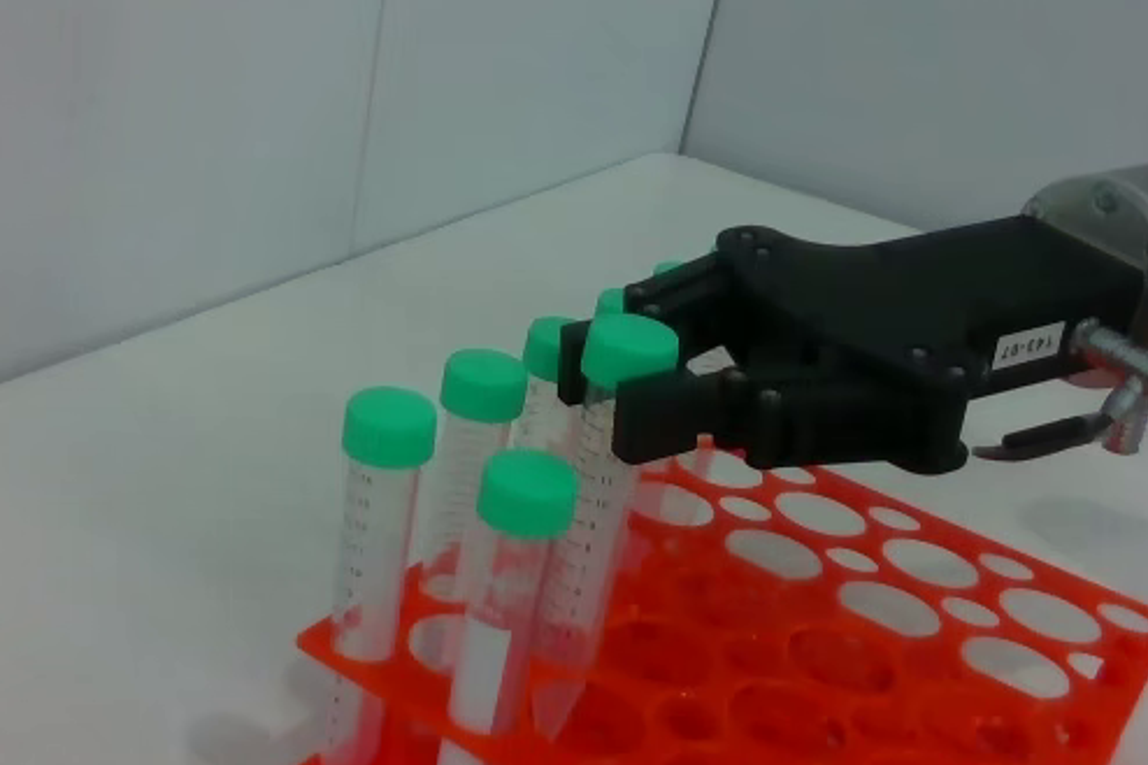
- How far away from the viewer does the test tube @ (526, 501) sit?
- ~28.8 centimetres
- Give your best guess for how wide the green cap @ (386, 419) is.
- ~1.9 centimetres
